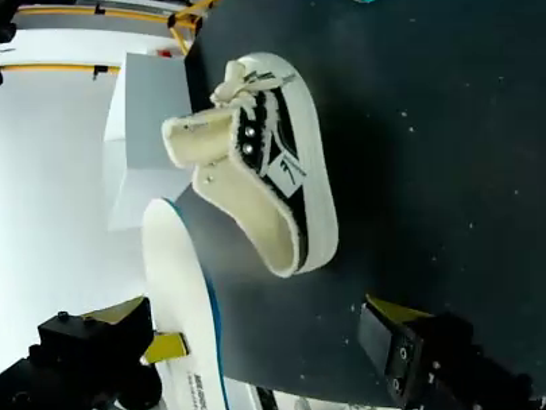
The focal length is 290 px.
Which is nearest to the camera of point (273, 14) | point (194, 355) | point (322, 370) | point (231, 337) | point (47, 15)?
point (194, 355)

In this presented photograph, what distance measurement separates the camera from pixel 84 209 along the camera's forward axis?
1363 millimetres

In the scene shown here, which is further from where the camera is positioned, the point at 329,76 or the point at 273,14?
the point at 273,14

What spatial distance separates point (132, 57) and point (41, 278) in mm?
1298

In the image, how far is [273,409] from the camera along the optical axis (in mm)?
1587

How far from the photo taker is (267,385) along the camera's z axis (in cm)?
38.7

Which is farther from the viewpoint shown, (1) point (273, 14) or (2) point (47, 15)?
(2) point (47, 15)

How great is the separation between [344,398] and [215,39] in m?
0.599

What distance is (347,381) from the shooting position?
10.57 inches

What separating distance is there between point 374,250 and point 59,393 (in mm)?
249

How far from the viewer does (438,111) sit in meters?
0.188

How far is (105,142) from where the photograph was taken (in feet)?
2.485

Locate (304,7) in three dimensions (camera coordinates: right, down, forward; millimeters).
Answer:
(42, -240, 286)

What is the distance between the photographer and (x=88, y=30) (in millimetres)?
1460

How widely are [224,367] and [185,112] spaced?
1.702 ft

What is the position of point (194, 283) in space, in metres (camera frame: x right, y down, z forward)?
(-0.056, 0.057, 0.193)

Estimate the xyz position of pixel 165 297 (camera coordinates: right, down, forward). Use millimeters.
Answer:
(-90, 79, 220)

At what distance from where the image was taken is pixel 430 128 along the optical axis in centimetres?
19.6

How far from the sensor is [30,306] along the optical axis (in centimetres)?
99.5

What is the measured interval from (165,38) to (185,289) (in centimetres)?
231.2

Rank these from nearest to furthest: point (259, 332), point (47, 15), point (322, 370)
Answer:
point (322, 370), point (259, 332), point (47, 15)

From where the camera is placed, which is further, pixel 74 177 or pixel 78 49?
pixel 78 49

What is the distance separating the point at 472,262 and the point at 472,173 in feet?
0.217
